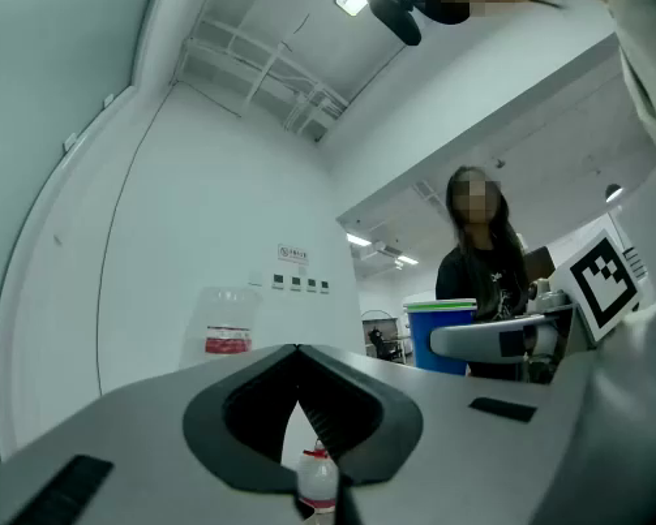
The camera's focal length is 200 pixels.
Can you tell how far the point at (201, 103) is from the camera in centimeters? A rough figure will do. About 115 centimetres.
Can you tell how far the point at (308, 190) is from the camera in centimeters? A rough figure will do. About 180 centimetres.
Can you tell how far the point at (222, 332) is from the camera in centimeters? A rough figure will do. About 67 centimetres.
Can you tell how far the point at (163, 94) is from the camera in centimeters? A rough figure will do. About 89 centimetres.
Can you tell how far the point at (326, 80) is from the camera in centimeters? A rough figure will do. About 163 centimetres.
